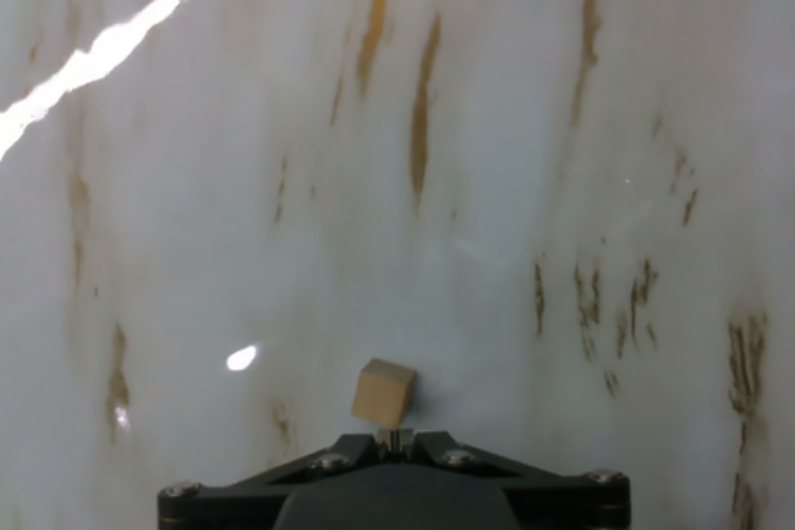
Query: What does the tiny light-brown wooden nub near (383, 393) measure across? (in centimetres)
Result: Approximately 2.2 centimetres
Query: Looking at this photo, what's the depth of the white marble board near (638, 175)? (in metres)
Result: Approximately 0.247 metres
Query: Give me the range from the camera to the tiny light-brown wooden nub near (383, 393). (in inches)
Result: Approximately 10.2 inches
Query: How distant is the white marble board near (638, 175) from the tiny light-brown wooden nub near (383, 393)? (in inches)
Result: Approximately 5.0 inches
